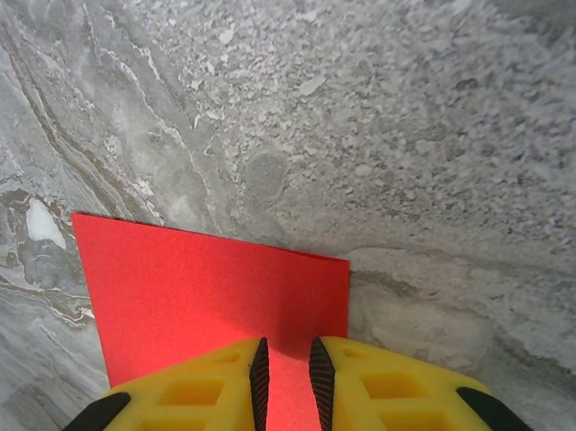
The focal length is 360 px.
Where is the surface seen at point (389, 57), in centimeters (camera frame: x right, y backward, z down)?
(1.9, -6.6, -3.0)

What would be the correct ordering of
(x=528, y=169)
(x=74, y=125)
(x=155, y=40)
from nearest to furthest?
(x=528, y=169) < (x=155, y=40) < (x=74, y=125)

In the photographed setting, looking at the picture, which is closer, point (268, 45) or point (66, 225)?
point (268, 45)

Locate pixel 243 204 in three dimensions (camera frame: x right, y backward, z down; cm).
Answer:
(-1.1, -9.0, -0.3)

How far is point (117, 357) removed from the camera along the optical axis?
13.5 cm

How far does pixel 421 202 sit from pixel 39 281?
0.488 feet

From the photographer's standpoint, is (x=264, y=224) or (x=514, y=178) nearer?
(x=514, y=178)

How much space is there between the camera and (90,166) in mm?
111

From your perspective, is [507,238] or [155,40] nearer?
[507,238]

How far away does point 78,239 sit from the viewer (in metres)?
0.124

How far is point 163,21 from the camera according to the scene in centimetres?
8.5

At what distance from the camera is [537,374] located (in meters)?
0.071

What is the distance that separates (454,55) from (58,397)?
206 millimetres

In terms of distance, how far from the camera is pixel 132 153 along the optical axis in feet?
0.333

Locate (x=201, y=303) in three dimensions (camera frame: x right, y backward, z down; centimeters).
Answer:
(-2.6, -10.6, 2.6)

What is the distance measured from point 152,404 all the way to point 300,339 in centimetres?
4.2

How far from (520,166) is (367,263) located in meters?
0.035

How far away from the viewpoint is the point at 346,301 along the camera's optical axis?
0.084m

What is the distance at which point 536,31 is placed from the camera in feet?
0.185

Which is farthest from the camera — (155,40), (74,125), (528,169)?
(74,125)

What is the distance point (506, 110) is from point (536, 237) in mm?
24

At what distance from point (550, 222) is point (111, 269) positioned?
0.122 meters

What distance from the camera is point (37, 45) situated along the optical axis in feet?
0.346
